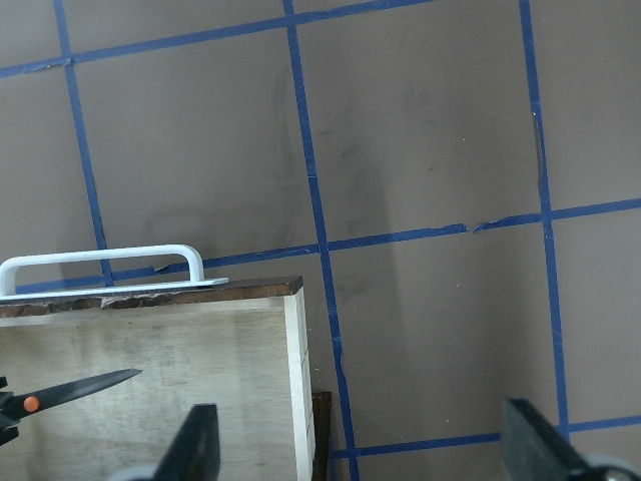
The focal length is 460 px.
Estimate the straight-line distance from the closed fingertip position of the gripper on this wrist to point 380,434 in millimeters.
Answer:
400

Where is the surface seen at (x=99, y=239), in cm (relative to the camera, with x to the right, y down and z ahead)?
(-25.2, 0.3, 51.5)

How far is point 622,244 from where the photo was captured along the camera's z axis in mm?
487

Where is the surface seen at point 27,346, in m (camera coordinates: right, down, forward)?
(-0.259, 0.094, 0.399)

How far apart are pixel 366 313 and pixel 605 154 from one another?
0.983 ft

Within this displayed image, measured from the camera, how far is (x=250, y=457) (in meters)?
0.388

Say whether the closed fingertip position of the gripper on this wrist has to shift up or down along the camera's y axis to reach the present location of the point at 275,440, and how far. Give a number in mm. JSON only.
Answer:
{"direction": "down", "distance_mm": 109}

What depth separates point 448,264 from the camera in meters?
0.498

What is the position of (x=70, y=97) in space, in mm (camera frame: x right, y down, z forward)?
(-276, -151, 499)

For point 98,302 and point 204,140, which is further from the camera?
point 204,140

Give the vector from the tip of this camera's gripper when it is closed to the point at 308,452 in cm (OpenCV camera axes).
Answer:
(-2.4, 10.6, 19.9)

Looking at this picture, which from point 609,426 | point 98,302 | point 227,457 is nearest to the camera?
point 98,302

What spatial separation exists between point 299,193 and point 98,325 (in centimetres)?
23.0

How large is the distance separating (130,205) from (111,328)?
0.163 meters

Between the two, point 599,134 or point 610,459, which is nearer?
point 599,134

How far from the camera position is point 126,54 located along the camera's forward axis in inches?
19.34

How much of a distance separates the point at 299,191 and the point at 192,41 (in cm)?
19.3

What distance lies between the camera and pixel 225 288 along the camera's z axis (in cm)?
33.0

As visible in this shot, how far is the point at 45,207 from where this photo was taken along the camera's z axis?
513 mm

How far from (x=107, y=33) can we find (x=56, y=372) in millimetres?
345

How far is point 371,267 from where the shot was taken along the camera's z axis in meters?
0.503

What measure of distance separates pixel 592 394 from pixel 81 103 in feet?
2.099

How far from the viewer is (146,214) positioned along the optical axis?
0.509 meters

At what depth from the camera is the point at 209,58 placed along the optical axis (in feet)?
1.600

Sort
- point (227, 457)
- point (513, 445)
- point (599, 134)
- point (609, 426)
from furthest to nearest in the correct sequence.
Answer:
point (609, 426), point (599, 134), point (227, 457), point (513, 445)

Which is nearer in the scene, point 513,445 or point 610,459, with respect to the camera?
point 513,445

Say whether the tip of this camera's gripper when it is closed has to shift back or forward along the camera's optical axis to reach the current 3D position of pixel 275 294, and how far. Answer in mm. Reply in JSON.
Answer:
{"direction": "forward", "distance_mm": 165}
